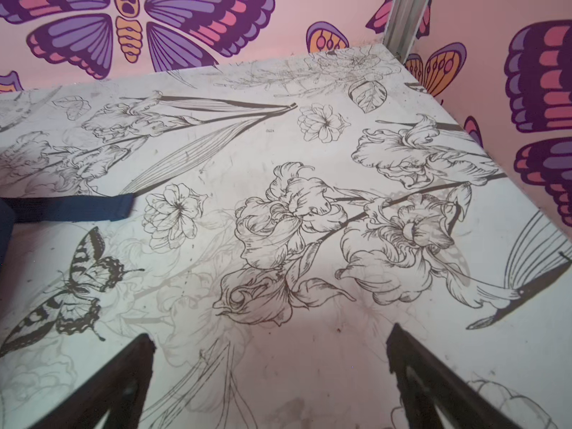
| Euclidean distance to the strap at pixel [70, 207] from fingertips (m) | 0.219 |
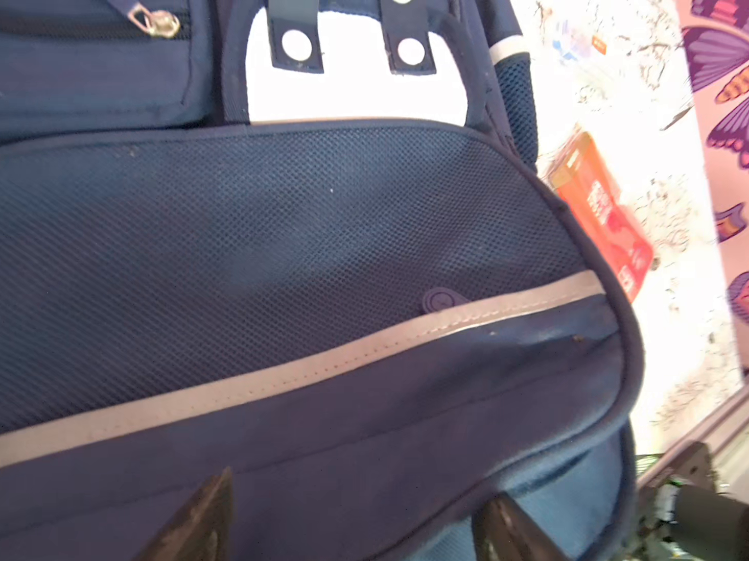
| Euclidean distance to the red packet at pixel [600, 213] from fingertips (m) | 0.386 |
